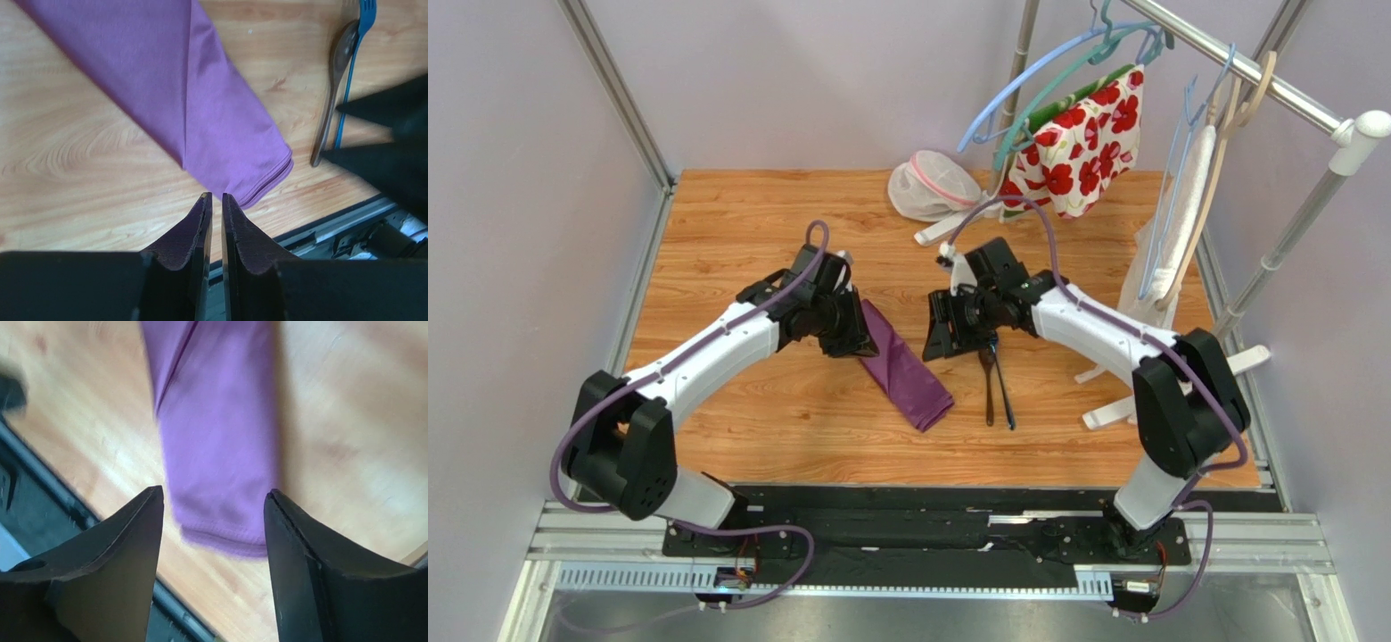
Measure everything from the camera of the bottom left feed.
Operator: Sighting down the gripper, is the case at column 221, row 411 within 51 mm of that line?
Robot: yes
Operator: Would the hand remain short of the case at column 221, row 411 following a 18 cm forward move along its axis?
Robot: no
